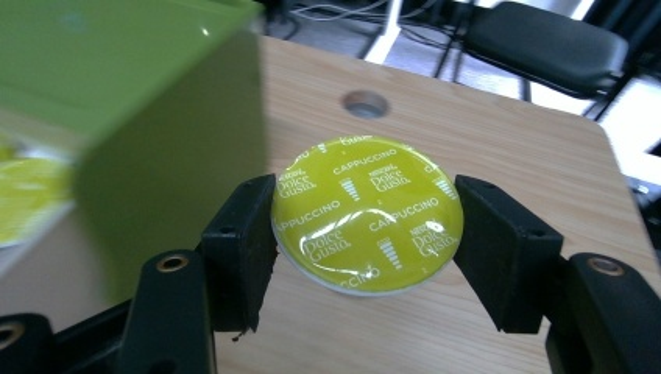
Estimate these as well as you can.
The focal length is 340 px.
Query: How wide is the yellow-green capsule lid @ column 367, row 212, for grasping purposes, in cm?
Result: About 4.8 centimeters.
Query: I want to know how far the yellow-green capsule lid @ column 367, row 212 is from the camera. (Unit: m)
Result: About 0.082 meters.
